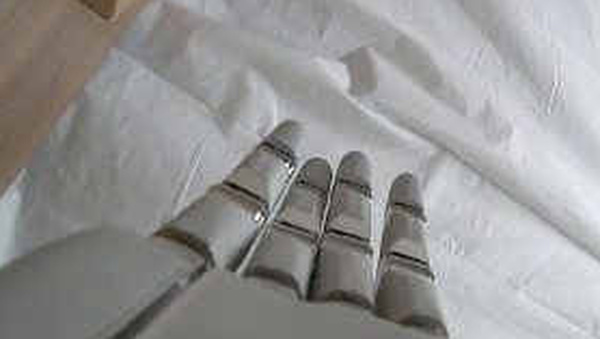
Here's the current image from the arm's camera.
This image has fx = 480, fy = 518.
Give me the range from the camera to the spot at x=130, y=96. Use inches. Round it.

Roughly 24 inches from the viewpoint.

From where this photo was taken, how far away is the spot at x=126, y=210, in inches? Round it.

Roughly 24 inches.

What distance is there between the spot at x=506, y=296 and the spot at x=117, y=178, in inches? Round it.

About 21 inches apart.

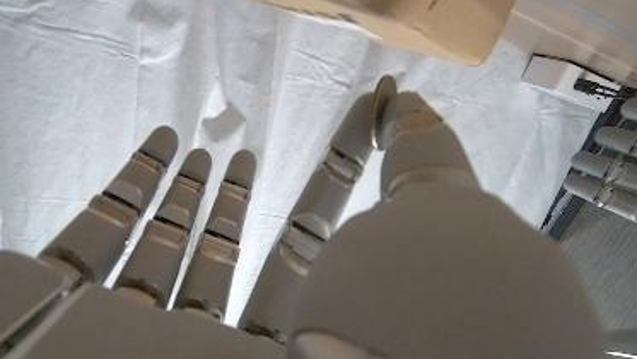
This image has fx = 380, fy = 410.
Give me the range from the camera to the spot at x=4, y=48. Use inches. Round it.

Roughly 17 inches from the viewpoint.

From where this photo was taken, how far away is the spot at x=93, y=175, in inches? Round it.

Roughly 21 inches.

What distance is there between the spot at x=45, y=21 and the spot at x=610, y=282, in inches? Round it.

About 83 inches apart.

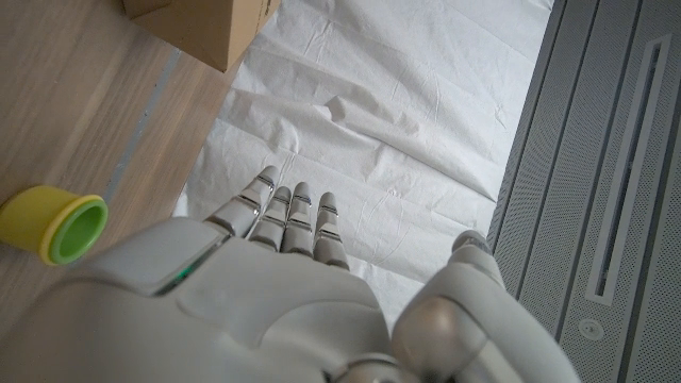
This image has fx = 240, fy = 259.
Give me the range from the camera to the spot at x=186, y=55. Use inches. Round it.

Roughly 12 inches from the viewpoint.

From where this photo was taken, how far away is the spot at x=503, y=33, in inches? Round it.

Roughly 31 inches.

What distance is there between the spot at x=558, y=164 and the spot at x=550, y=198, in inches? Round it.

About 7 inches apart.

